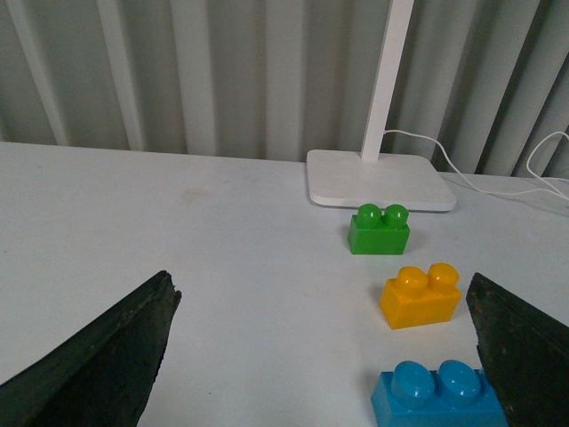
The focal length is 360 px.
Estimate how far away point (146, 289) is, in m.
0.086
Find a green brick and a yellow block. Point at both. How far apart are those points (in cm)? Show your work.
Green brick: pixel (380, 230), depth ≈ 40.5 cm
Yellow block: pixel (420, 296), depth ≈ 31.9 cm
Gap in the image plane ≈ 5.8 cm
Depth gap = 40.5 − 31.9 = 8.6 cm
Total distance = √(gap in the image plane² + depth gap²) = √(5.8² + 8.6²) = 10.4 cm
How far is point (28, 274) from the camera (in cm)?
37.5
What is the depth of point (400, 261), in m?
0.419
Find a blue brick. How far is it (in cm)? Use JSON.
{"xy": [440, 397], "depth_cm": 23.3}
